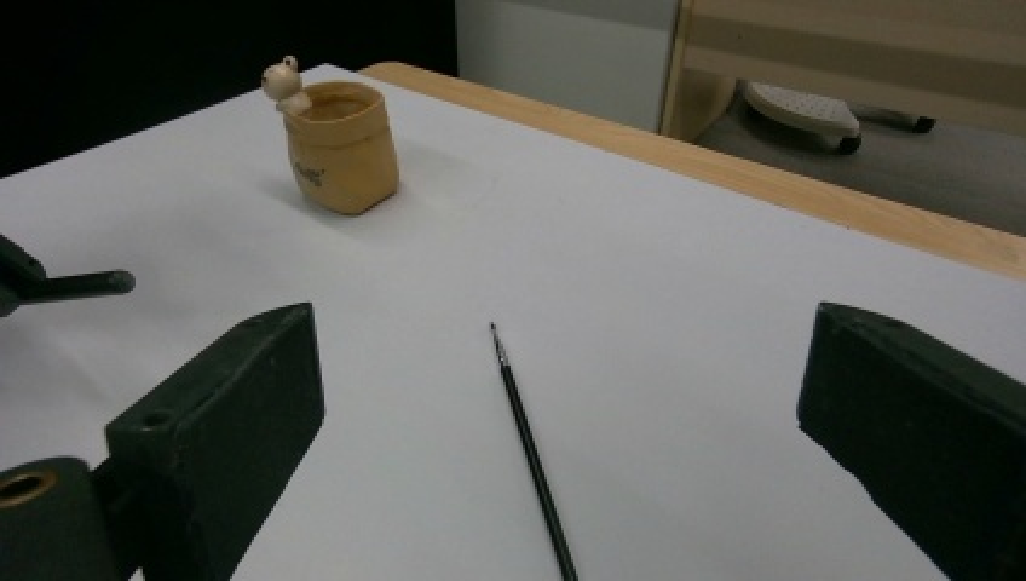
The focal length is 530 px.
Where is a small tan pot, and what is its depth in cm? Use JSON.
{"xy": [342, 146], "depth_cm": 37.0}
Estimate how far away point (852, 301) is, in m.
0.32
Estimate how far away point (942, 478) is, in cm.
6.8
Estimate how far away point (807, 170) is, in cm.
159.9
